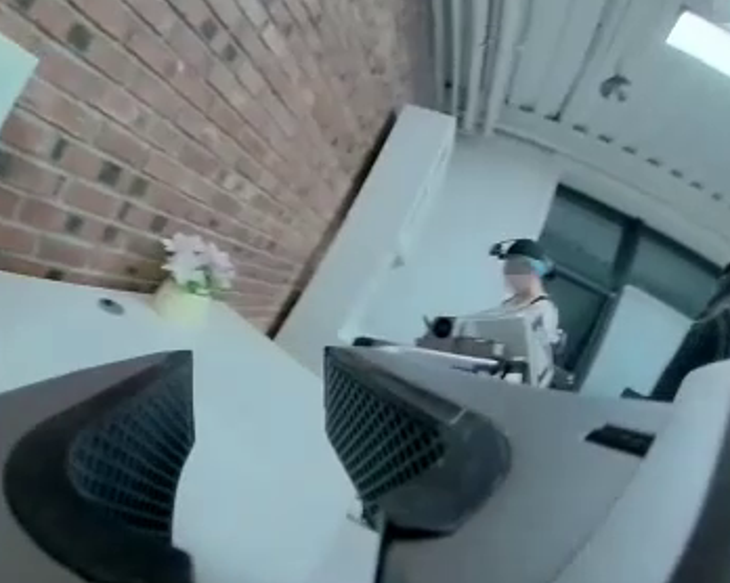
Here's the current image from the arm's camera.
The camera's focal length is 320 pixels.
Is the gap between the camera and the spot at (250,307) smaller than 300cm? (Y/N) Y
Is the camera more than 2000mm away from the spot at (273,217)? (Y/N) N
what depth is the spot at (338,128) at ~111.5cm
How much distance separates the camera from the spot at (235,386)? ~60.7cm
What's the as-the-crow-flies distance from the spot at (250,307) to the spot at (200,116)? ~85.7cm
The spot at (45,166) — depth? ~30.3cm
